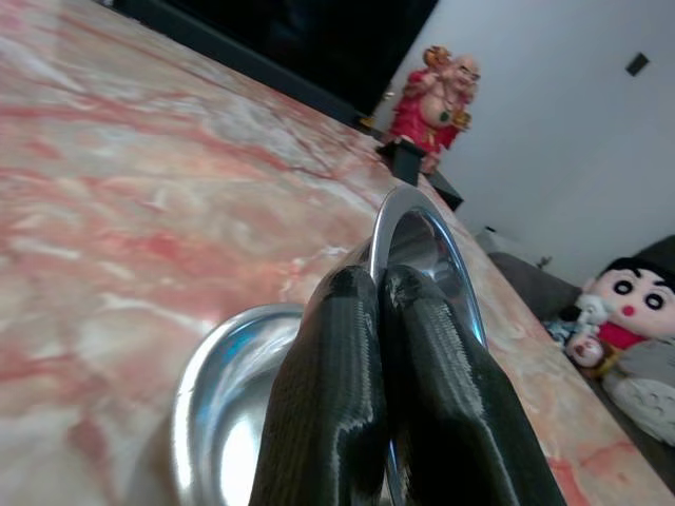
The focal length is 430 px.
What is the depth value of the spot at pixel (x=167, y=382)? Tell me briefly.
Answer:
Looking through the camera, the spot at pixel (x=167, y=382) is about 23.3 centimeters away.
Depth reading at the spot at pixel (x=32, y=50)? Tell me briefly.
Answer:
From the lens, the spot at pixel (x=32, y=50) is about 45.1 centimeters away.
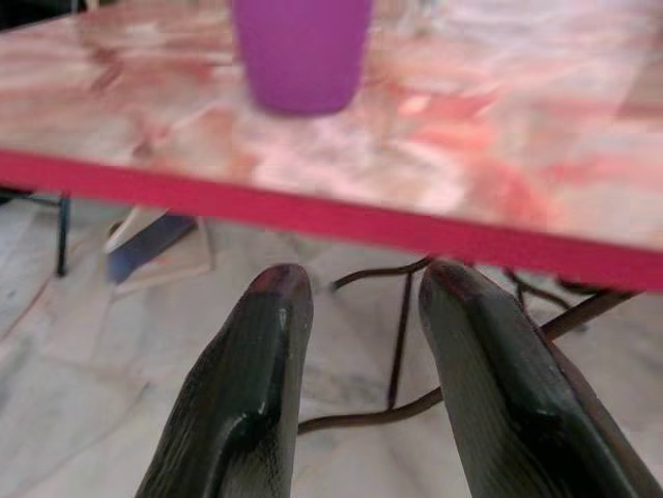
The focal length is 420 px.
What is the depth value of the spot at pixel (x=213, y=183)? Tell me briefly.
Answer:
Looking through the camera, the spot at pixel (x=213, y=183) is about 17.6 centimeters away.
Depth reading at the spot at pixel (x=25, y=131)? Tell me briefly.
Answer:
From the lens, the spot at pixel (x=25, y=131) is about 19.9 centimeters away.
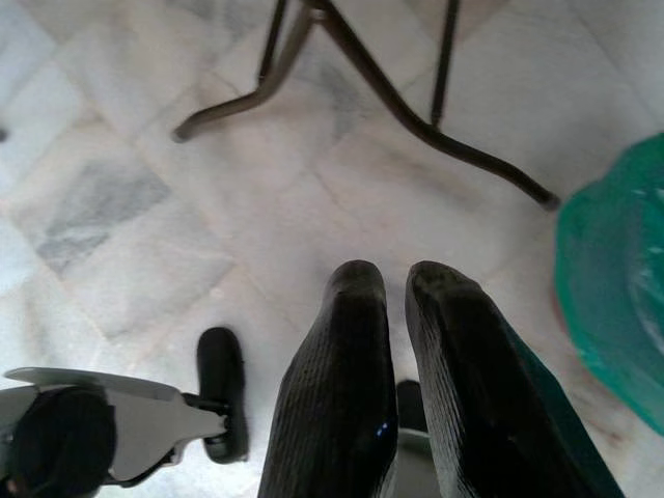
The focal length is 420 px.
What is the depth value of the spot at pixel (x=442, y=131)? Tell me briefly.
Answer:
Looking through the camera, the spot at pixel (x=442, y=131) is about 68.7 centimeters away.
Depth reading at the spot at pixel (x=23, y=424)? Tell me briefly.
Answer:
From the lens, the spot at pixel (x=23, y=424) is about 27.8 centimeters away.
